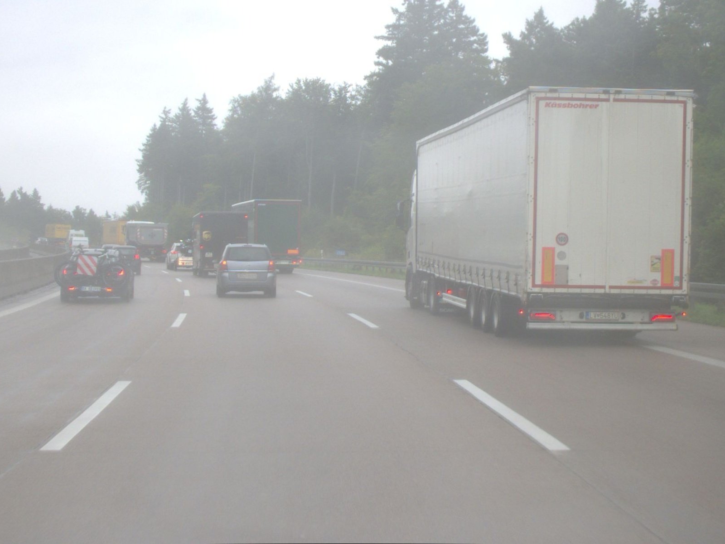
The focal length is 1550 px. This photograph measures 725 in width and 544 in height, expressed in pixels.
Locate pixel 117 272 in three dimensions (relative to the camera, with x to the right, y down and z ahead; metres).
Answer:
(-6.14, 0.02, 38.80)

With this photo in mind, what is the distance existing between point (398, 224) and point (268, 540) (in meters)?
15.1

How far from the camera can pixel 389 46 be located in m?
22.9

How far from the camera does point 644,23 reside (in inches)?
895

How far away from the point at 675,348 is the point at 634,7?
502 cm

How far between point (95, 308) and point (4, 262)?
2.50m

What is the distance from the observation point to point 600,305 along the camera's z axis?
906 inches

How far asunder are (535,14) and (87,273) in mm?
18736

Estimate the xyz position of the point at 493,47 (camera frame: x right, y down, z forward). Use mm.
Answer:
(1919, -3262, 22742)

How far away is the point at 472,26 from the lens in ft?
74.7

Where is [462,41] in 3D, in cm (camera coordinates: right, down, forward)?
(148, -337, 2289)

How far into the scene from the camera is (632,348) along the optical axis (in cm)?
2307

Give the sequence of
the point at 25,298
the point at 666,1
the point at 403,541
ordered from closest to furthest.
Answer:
the point at 403,541 → the point at 666,1 → the point at 25,298

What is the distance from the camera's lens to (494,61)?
22.9 m

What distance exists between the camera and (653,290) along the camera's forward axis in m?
23.0

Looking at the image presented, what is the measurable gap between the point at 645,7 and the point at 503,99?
245cm

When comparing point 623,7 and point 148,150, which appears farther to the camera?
point 148,150

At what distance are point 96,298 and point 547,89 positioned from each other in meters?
18.7

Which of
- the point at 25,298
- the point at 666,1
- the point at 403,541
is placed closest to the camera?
the point at 403,541

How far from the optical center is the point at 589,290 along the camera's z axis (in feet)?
75.0

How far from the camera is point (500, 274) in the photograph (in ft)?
89.3

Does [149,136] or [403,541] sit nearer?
[403,541]

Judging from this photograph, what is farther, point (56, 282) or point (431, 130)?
point (56, 282)
